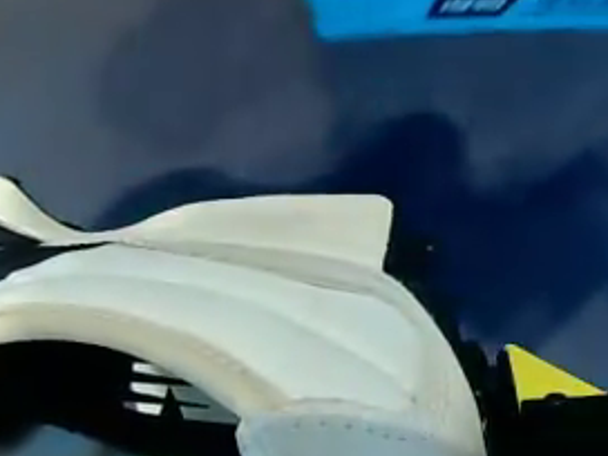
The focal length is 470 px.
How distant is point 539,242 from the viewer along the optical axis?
0.351 m

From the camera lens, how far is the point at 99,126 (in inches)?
15.05

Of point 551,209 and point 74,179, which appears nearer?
point 551,209

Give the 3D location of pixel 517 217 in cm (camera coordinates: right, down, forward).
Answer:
(17.0, -0.7, 35.1)

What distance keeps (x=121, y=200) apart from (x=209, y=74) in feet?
0.420

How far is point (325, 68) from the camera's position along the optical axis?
0.353 metres

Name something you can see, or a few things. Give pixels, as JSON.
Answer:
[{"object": "sneaker", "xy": [144, 343]}]

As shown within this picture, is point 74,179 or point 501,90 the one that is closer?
point 501,90

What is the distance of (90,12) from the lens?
0.371 meters

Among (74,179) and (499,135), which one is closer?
(499,135)

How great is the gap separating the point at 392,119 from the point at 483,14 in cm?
10.7

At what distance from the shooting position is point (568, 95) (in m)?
0.331

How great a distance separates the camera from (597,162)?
336 mm

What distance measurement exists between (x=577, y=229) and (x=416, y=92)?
17.9 cm

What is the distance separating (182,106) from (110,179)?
0.298ft

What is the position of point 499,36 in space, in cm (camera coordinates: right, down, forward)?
(15.1, -15.5, 33.3)

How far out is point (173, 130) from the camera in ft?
1.228

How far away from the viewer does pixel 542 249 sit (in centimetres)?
35.1
